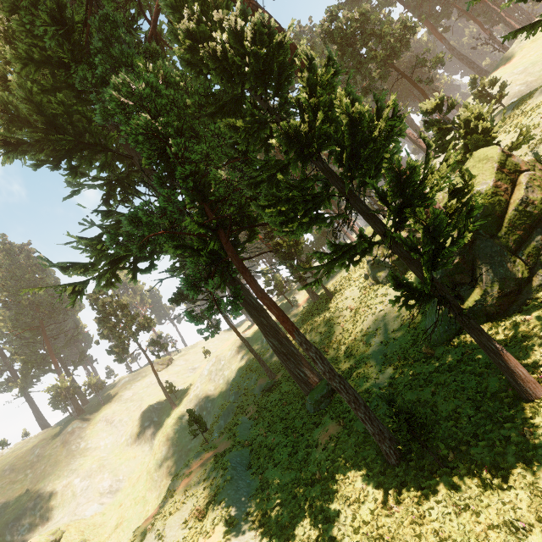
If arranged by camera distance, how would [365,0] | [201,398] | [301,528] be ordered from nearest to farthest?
[301,528]
[201,398]
[365,0]

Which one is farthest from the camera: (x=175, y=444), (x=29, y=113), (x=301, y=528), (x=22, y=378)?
(x=22, y=378)

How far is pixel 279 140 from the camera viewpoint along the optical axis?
9.52 metres

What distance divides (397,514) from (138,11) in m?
36.6

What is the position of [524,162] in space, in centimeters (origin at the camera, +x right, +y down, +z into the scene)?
(1315, -564, 1405)

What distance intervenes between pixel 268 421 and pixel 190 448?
18033 millimetres

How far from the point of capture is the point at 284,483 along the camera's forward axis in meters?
16.5

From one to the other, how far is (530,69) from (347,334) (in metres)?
41.6

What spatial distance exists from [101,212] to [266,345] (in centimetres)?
2627

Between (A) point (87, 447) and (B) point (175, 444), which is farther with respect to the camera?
(A) point (87, 447)

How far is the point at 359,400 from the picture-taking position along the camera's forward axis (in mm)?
13180

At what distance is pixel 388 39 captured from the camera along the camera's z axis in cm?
2953

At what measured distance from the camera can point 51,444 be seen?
51562mm

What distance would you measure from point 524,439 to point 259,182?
1422 cm

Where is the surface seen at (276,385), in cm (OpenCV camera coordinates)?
(57, 1188, 2806)

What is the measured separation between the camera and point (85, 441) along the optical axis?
159 ft

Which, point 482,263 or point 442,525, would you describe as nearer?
point 442,525

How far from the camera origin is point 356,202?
11.8m

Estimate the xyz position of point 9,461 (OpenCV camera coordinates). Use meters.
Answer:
(-50.91, 37.05, 52.81)

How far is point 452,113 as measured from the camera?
7231cm

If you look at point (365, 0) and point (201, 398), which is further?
point (365, 0)

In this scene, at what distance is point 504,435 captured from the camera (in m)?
10.2

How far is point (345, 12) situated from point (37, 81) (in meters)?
33.0
